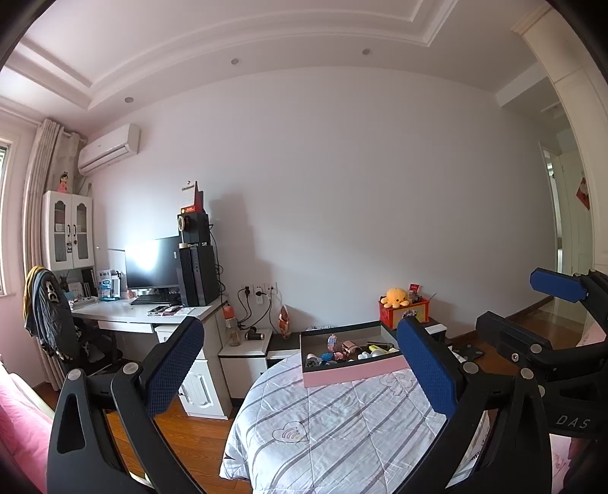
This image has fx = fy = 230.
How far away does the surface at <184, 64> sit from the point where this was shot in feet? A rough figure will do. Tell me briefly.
Approximately 4 ft.
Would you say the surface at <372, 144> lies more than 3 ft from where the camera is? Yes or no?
yes
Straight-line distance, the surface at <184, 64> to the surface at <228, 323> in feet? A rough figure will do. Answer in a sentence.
It comes to 7 ft.
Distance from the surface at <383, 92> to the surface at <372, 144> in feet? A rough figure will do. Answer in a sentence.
It comes to 2 ft.
